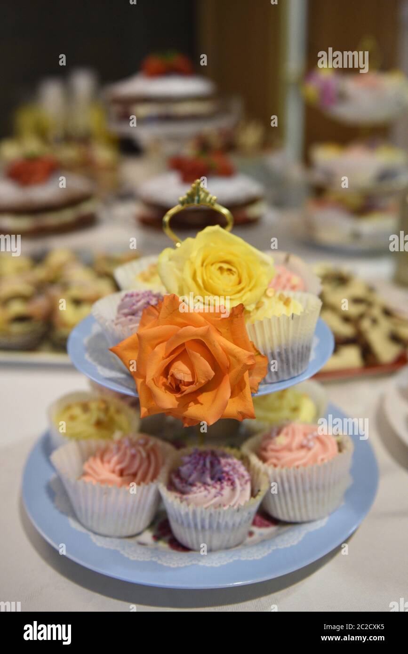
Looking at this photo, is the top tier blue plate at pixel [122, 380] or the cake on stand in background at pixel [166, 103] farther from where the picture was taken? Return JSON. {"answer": "cake on stand in background"}
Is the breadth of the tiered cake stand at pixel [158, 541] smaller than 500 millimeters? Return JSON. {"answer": true}
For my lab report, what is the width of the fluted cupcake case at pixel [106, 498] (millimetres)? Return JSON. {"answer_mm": 81}
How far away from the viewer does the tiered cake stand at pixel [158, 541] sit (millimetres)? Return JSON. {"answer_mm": 702}
